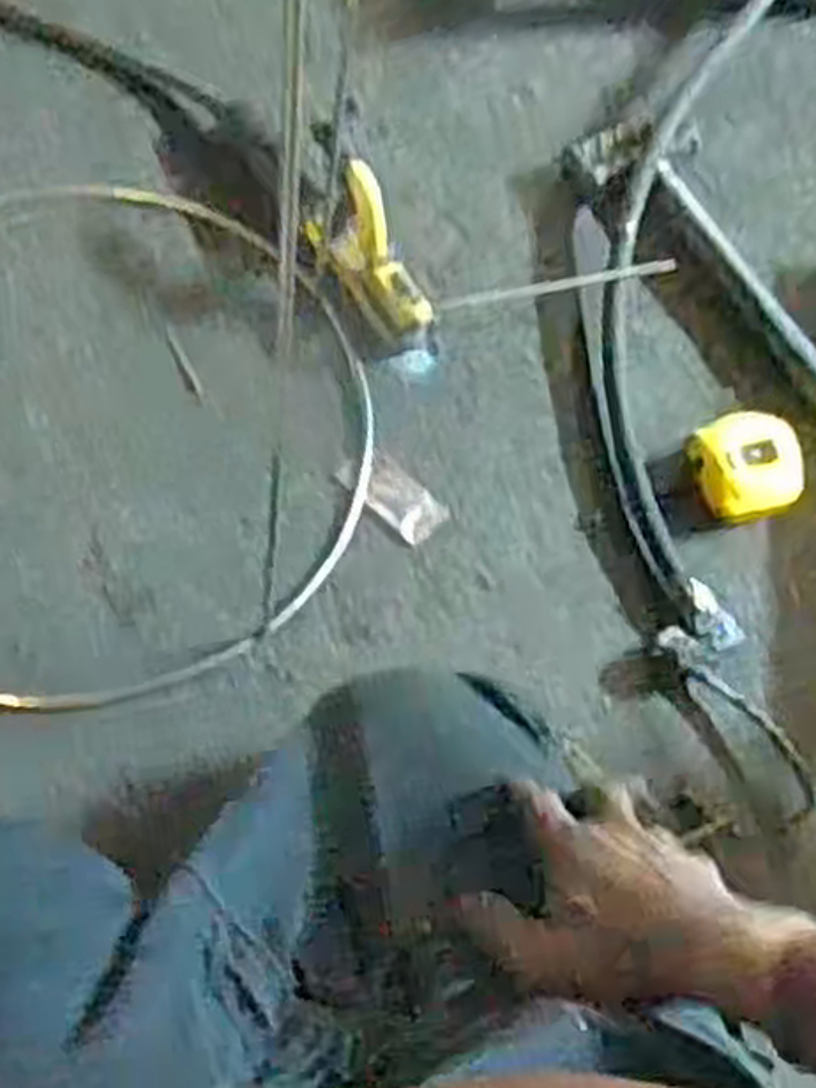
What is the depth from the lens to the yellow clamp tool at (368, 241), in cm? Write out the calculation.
Edges: (340, 163), (418, 343)
Actual size across the line of sight ≈ 14.2 cm
Apparent size = √((418 - 340)² + (343 - 163)²) = 196 px
Focal length ≈ 1260 px
Depth = focal length × actual size / apparent size = 1260 × 14.2 / 196 = 91.3 cm
